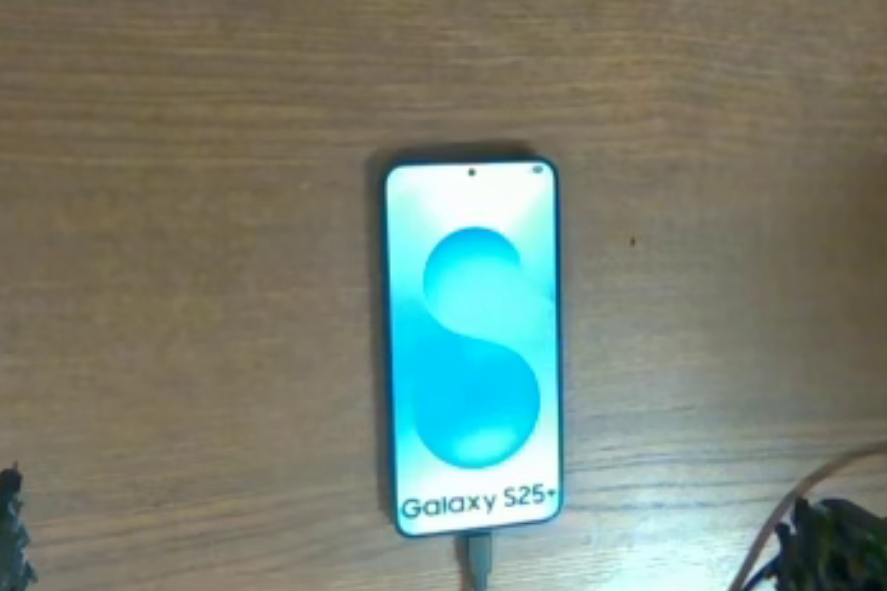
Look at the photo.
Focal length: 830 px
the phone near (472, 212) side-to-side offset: Right: 0.02 m.
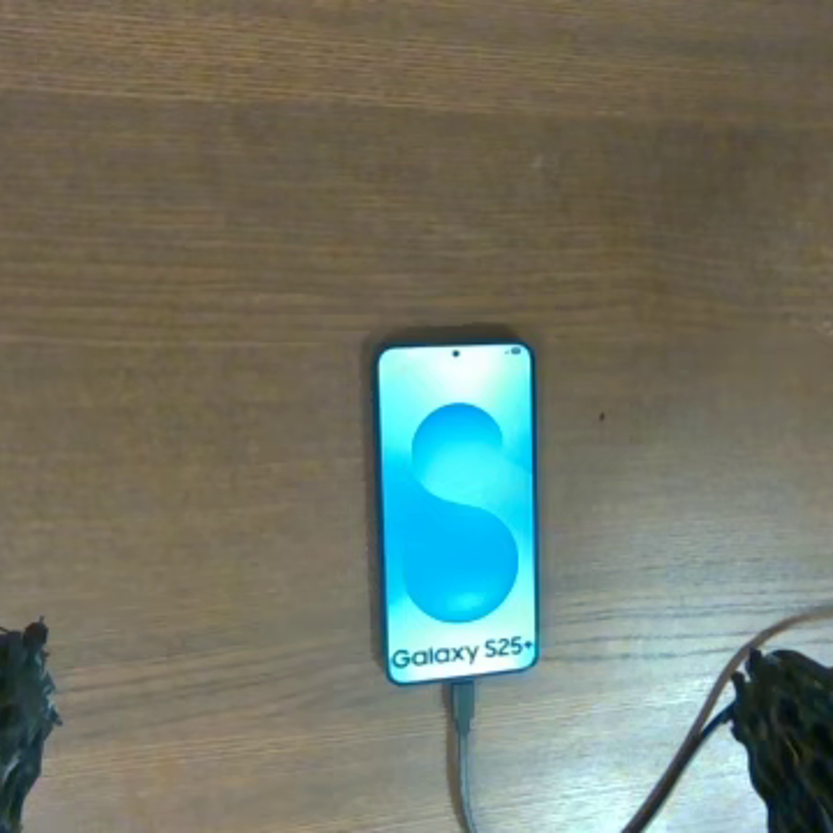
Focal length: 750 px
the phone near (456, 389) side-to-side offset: Right: 0.02 m.
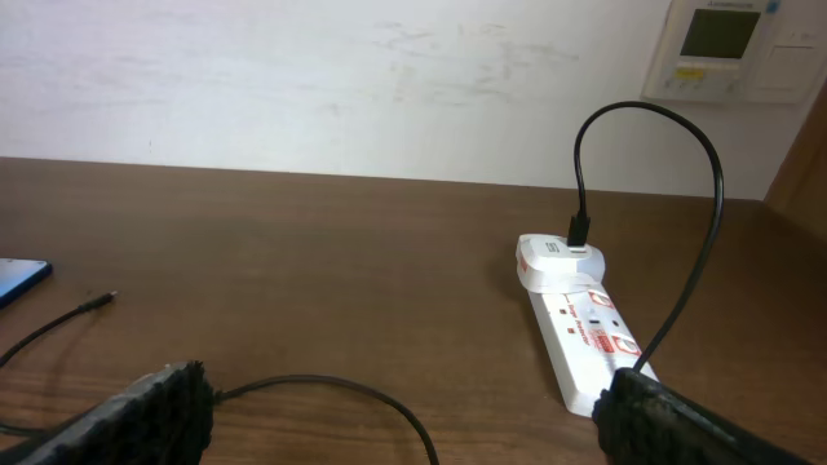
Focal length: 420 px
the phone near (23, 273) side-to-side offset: Left: 0.35 m.
